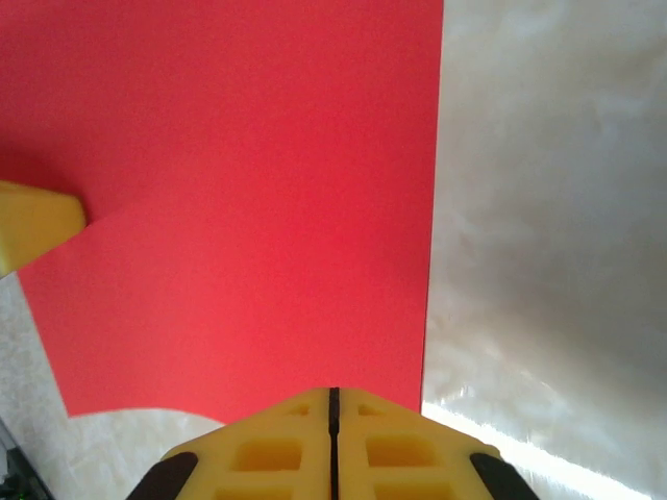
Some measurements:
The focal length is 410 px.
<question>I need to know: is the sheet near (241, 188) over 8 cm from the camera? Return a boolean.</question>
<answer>True</answer>
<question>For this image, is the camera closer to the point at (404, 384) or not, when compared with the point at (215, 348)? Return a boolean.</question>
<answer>True</answer>
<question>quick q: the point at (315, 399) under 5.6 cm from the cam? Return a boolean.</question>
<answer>False</answer>
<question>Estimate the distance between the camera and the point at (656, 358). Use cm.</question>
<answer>9.4 cm</answer>
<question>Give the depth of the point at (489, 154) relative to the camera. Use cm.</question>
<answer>11.4 cm</answer>
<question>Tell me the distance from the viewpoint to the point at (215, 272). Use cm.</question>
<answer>18.8 cm</answer>
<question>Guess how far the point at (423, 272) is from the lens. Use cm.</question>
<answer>13.0 cm</answer>
